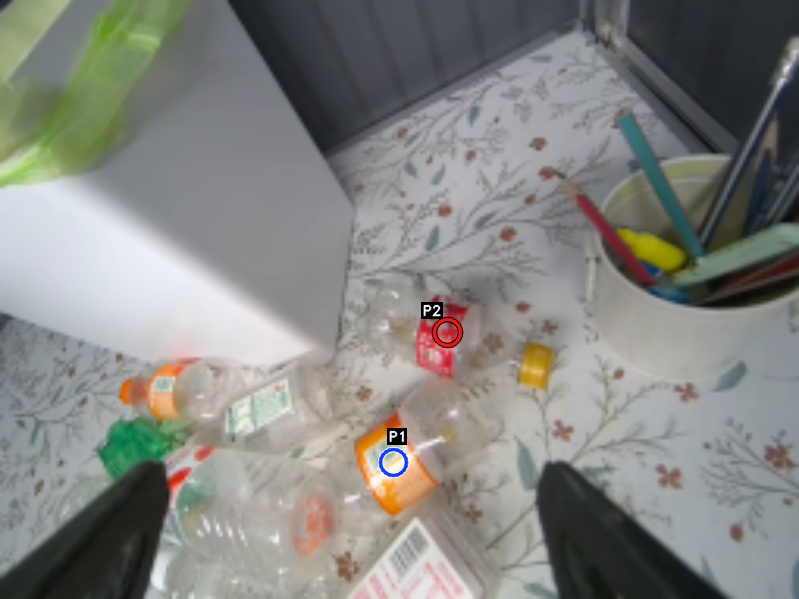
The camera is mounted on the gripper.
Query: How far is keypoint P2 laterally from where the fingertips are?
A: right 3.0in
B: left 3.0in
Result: A
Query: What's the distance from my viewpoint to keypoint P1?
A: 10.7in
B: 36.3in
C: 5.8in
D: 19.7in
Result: A
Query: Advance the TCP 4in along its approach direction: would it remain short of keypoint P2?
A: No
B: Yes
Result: B
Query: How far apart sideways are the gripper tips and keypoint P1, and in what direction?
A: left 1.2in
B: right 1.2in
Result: B
